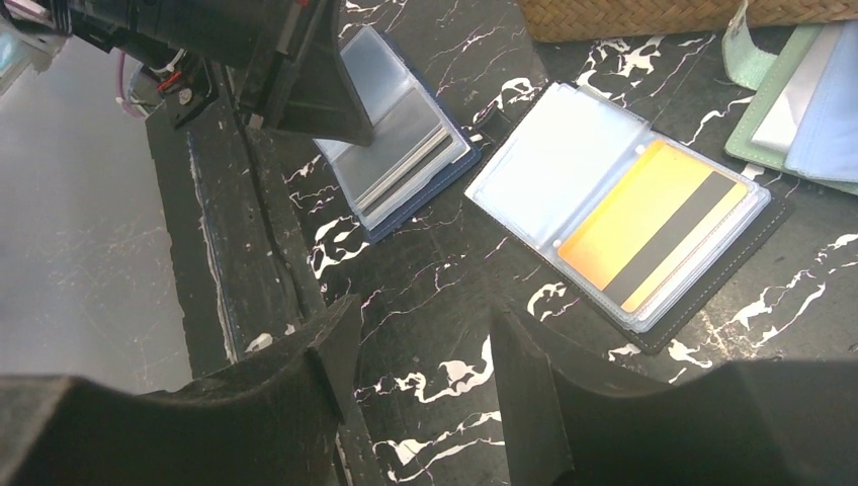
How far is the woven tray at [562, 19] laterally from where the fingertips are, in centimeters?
8.7 cm to the right.
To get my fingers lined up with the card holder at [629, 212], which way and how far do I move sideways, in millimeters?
115 mm to the right.
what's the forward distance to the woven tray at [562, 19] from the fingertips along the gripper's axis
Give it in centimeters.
20.1 cm.
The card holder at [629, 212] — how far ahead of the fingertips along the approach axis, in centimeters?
8.9 cm.
